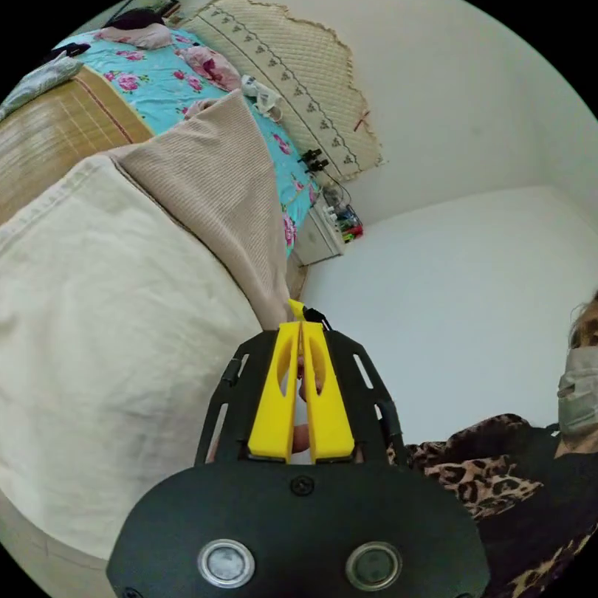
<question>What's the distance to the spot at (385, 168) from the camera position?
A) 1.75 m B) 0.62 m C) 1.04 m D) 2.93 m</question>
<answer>A)</answer>
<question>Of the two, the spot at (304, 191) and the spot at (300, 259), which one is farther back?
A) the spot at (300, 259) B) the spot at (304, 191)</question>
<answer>A)</answer>
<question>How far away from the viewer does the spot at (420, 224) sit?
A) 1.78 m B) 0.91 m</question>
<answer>A)</answer>
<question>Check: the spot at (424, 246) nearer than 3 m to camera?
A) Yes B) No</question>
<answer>A)</answer>
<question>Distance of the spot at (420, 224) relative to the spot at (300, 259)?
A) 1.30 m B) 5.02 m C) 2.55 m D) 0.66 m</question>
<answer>A)</answer>
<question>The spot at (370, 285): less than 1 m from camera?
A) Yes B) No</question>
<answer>B)</answer>
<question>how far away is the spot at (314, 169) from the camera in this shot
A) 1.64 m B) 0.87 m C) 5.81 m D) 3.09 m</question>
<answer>A)</answer>
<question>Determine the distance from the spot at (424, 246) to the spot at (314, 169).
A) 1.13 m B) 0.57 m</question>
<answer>A)</answer>
